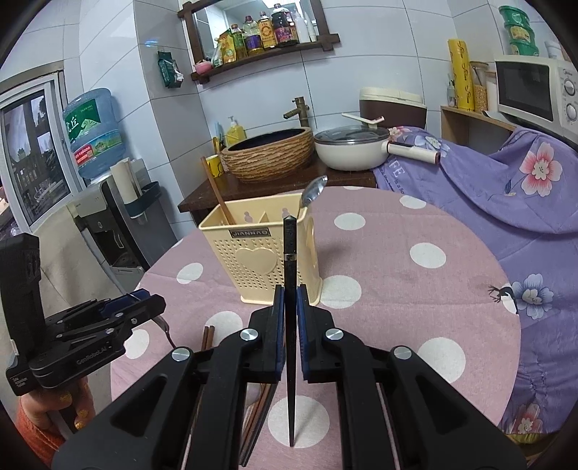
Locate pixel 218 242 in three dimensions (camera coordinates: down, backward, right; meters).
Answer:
(0.012, -0.283, -0.092)

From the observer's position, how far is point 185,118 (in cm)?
91.6

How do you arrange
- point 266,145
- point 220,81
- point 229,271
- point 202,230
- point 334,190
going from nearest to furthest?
point 202,230 < point 229,271 < point 334,190 < point 266,145 < point 220,81

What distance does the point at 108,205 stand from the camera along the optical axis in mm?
656

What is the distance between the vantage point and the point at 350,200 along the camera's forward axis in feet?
1.863

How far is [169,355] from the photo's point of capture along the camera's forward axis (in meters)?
0.062

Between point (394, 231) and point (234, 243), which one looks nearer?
point (234, 243)

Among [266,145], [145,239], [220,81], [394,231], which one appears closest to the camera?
[394,231]

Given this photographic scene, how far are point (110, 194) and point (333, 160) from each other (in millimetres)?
865

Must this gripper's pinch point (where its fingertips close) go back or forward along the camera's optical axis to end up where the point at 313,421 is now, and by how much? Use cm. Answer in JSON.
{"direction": "forward", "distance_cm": 5.2}

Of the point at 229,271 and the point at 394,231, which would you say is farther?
the point at 394,231

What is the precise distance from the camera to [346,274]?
36.1cm

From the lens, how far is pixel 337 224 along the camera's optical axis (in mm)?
491

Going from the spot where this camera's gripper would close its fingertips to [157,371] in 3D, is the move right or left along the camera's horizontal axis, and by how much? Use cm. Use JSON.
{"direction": "left", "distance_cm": 4.4}

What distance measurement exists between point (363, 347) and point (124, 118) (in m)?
1.173

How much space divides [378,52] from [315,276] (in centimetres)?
111.1

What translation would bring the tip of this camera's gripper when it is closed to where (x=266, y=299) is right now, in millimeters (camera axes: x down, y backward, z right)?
(69, -214, -37)

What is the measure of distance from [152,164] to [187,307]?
78.3 cm

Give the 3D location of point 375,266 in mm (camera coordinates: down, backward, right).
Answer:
(57, -359, 149)

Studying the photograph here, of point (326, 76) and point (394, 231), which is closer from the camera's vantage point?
point (394, 231)

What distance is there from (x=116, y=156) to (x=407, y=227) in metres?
1.100

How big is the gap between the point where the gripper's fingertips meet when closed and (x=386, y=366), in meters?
0.074

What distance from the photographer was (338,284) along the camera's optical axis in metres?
0.349

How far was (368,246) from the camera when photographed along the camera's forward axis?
406 mm

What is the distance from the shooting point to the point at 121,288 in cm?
96.1

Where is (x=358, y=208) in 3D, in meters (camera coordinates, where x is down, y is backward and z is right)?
(-0.061, -0.528, 0.174)
